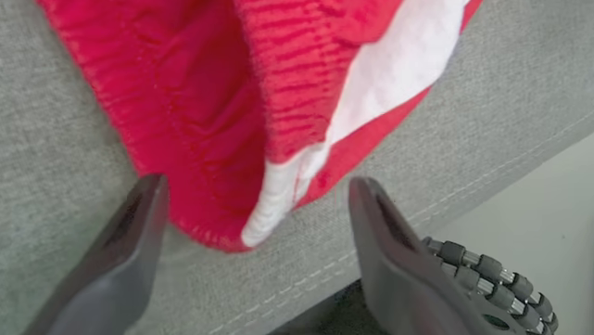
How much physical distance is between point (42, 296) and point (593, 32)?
0.935 ft

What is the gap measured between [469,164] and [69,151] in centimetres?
15.2

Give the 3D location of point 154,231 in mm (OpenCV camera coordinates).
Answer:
(-28, 13, 88)

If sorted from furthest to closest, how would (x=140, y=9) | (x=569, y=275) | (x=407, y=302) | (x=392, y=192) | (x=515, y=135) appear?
(x=569, y=275)
(x=515, y=135)
(x=392, y=192)
(x=140, y=9)
(x=407, y=302)

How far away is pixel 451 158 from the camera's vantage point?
182 mm

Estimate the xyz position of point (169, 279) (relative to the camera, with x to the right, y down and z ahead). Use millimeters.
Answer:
(-33, 29, 113)

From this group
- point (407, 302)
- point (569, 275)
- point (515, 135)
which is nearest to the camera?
point (407, 302)

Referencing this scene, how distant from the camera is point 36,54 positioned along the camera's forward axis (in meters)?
0.091

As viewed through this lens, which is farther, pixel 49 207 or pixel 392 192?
pixel 392 192

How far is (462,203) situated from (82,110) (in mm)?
150

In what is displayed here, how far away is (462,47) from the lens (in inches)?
7.05

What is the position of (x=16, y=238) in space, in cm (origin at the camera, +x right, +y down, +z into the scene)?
(-6.0, 1.5, 9.0)

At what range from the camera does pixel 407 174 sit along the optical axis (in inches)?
6.58

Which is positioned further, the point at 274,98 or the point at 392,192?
the point at 392,192

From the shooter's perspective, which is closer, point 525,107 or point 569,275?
point 525,107

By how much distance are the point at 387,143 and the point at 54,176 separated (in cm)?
10.6

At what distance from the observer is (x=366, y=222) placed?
0.094 metres

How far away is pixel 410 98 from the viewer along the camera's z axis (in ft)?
0.485

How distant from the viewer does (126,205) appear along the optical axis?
9.1 centimetres

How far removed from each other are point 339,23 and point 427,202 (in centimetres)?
10.8

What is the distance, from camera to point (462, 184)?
0.189 meters

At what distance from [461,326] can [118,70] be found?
8.4 cm

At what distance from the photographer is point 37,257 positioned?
9.3 centimetres
